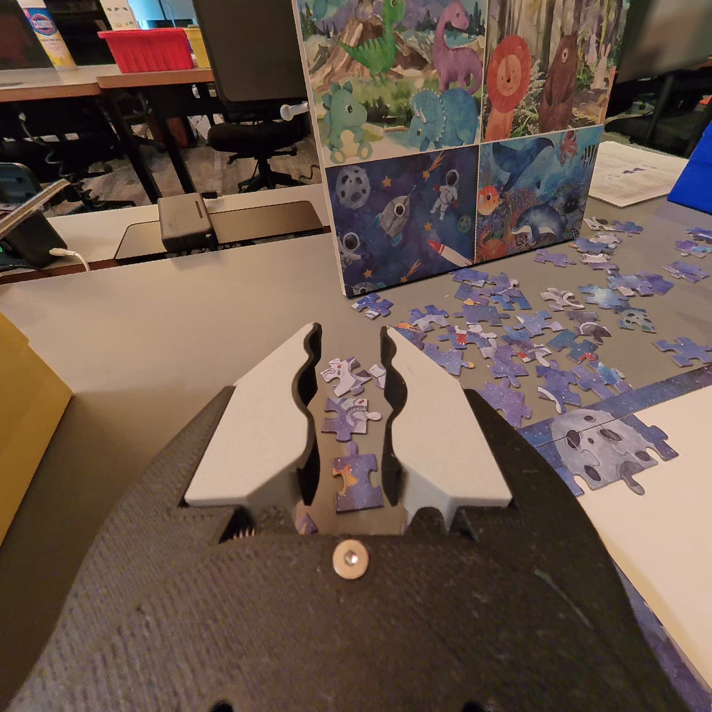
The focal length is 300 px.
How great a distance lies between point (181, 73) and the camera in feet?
3.594

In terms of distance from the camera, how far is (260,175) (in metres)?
1.957

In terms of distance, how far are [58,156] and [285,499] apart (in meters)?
1.859

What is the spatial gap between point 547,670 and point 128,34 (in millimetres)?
1730

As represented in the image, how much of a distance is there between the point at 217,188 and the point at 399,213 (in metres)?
2.652

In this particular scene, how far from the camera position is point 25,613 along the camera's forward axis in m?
0.141

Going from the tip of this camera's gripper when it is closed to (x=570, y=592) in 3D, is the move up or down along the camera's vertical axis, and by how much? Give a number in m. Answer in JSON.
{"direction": "down", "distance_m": 0.054}

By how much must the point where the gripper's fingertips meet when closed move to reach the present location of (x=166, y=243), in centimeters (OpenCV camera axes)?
(-22.2, -11.8, 19.7)

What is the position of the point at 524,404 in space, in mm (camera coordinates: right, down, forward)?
(120, 34, 212)

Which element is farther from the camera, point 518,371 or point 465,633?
point 518,371

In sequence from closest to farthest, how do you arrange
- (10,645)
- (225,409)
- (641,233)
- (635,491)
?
1. (225,409)
2. (10,645)
3. (635,491)
4. (641,233)

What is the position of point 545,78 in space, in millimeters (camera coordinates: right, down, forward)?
(171, -250, 269)

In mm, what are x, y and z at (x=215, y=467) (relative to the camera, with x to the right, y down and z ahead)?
(-33, 26, 69)

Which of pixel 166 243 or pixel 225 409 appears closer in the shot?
pixel 225 409

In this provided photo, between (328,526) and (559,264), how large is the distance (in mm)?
349

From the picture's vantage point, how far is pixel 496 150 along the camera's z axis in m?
0.282

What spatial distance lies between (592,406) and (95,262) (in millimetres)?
517

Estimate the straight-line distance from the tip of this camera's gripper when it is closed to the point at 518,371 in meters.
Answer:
0.150

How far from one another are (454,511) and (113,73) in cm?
190.8

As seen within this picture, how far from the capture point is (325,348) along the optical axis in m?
0.252

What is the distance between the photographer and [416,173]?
0.266m

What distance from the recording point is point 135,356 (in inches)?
9.86

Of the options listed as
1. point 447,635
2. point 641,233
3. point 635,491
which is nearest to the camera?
point 447,635

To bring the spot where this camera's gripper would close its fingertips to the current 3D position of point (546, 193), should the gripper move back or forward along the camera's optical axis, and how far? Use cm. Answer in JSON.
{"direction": "forward", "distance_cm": 16.8}

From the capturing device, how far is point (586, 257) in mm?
334

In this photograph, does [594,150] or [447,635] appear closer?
[447,635]

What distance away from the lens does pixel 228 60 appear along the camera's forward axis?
0.704ft
